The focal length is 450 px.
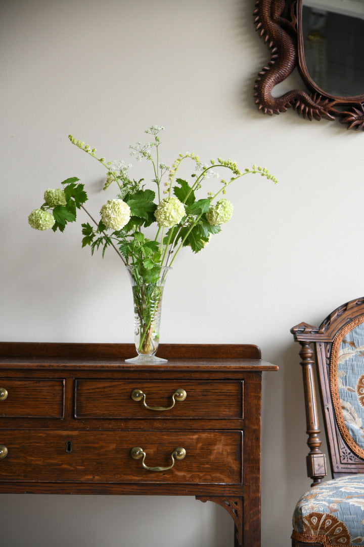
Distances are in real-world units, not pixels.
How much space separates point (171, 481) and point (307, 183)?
1.20m

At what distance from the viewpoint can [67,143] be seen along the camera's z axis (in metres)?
1.83

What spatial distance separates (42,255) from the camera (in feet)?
5.93

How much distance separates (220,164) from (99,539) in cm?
148

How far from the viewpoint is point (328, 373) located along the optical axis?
1.57m

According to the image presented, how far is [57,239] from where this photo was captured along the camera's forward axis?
1.81 m

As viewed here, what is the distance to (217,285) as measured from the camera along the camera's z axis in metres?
1.78

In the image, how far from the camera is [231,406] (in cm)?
131

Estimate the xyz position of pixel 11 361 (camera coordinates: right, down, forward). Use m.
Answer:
(-0.55, 0.28, 1.46)

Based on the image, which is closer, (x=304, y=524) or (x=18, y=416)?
(x=304, y=524)

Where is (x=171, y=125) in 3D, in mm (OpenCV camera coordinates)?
(-44, -593, 1813)

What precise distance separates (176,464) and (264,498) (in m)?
0.60

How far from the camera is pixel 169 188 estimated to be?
1.58m

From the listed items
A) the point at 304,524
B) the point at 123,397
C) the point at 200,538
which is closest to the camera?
the point at 304,524

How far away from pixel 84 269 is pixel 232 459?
92cm

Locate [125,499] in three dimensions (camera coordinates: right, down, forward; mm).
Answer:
(-216, 863, 1728)

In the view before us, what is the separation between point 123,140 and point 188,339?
836mm

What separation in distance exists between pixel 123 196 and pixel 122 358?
0.59 meters

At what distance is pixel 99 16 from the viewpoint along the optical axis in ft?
6.09

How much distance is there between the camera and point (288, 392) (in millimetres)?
1738

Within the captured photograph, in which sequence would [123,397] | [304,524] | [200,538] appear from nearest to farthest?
[304,524], [123,397], [200,538]

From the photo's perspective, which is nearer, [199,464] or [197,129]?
[199,464]

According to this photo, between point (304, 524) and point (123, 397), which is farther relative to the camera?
point (123, 397)
